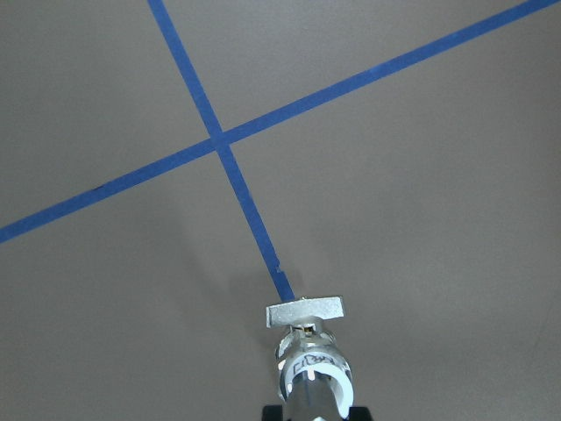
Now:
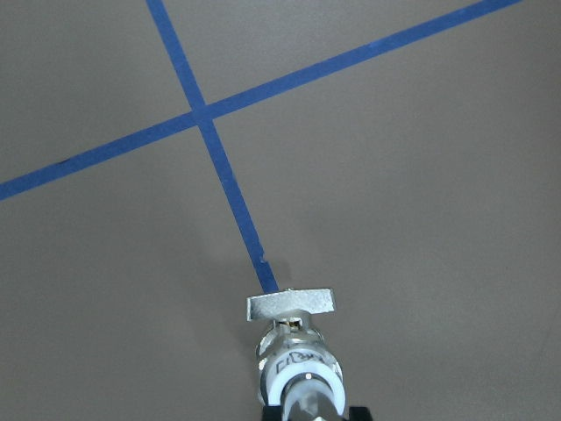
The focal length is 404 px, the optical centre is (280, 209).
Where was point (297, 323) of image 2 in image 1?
[311, 328]
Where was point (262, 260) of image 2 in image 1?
[278, 270]
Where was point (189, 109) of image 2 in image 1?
[208, 136]
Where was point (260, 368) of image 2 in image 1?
[280, 369]
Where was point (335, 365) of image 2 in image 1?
[344, 365]
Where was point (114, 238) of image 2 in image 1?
[145, 254]
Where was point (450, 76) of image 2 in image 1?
[445, 96]
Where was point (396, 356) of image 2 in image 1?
[403, 353]
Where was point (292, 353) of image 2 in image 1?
[306, 356]
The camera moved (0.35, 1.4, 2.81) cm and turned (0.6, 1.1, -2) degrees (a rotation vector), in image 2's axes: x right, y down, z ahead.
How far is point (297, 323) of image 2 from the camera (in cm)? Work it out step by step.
In image 1: (311, 328)
Lens distortion: small
Corrected for the turn = (311, 328) rotated by (-0.6, -1.1, 2) degrees = (299, 333)
Shift in y = 333 - 323 = 10 px
Pixels from centre = 333 - 209 = 124 px
Depth = (focal length * move down - pixels from centre * move ahead) / shift = (404 * 1.4 - 124 * 2.81) / 10 = (565.6 - 348.44) / 10 = 217.16 / 10 = 21.7 cm
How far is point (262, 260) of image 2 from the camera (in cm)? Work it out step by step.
In image 1: (278, 270)
Lens distortion: small
Corrected for the turn = (278, 270) rotated by (-0.6, -1.1, 2) degrees = (268, 274)
Shift in y = 274 - 260 = 14 px
Pixels from centre = 274 - 209 = 65 px
Depth = (focal length * move down - pixels from centre * move ahead) / shift = (404 * 1.4 - 65 * 2.81) / 14 = (565.6 - 182.65) / 14 = 382.95 / 14 = 27.4 cm
